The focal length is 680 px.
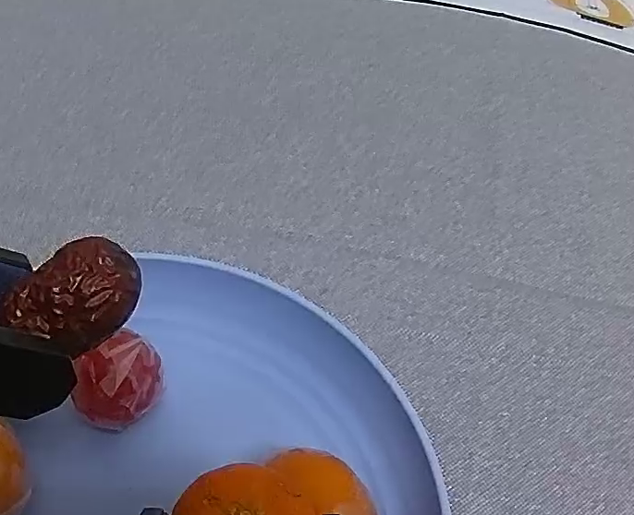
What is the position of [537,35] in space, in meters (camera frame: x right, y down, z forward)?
(0.135, -0.138, 0.396)

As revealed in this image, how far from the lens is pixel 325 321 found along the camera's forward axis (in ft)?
0.726

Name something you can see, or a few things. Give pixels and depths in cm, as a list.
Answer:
- blue plate [398, 413]: 20.5 cm
- grey cloth [528, 192]: 30.8 cm

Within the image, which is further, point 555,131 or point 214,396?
point 555,131

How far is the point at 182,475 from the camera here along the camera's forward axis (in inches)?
8.15

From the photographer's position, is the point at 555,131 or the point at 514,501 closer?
the point at 514,501

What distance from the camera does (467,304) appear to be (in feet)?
0.867

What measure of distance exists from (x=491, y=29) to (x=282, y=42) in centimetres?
12.6

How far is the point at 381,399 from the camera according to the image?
0.687ft

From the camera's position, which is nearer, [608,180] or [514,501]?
[514,501]

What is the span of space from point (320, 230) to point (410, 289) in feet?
0.148

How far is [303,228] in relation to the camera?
28.4 cm

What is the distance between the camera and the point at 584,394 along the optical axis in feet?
0.796

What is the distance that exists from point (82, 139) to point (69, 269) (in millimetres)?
196

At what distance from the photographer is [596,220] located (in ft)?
0.987

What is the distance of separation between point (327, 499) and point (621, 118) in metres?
0.280

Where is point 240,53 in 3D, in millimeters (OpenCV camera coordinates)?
(-39, -111, 364)

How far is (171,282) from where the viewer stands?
0.770 feet
